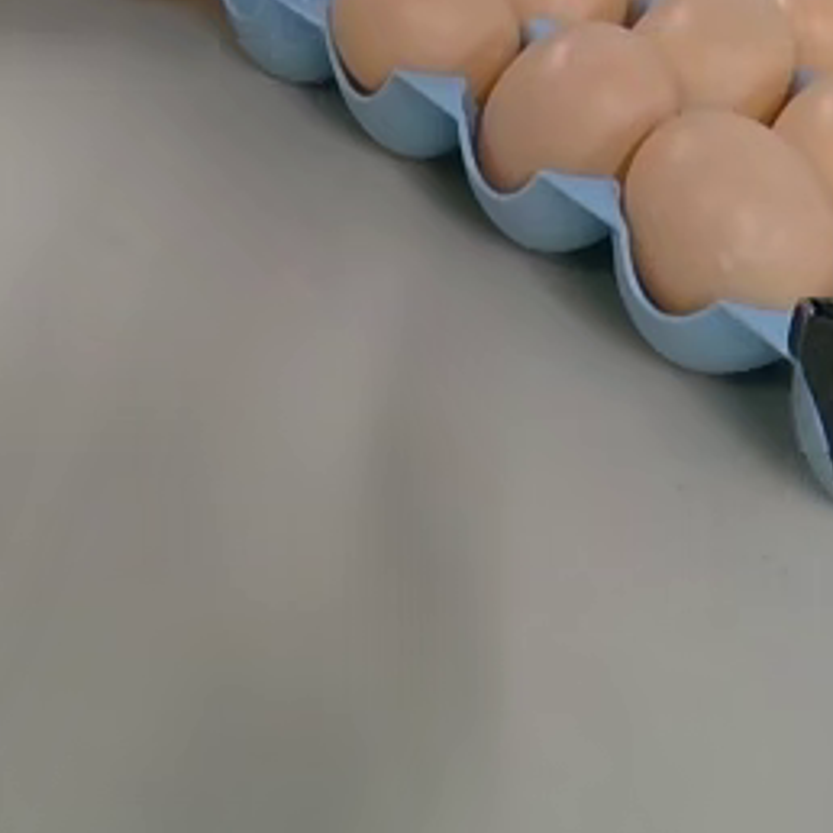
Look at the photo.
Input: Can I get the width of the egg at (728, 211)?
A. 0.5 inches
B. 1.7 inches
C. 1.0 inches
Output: B
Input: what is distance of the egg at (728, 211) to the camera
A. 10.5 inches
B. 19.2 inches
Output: A
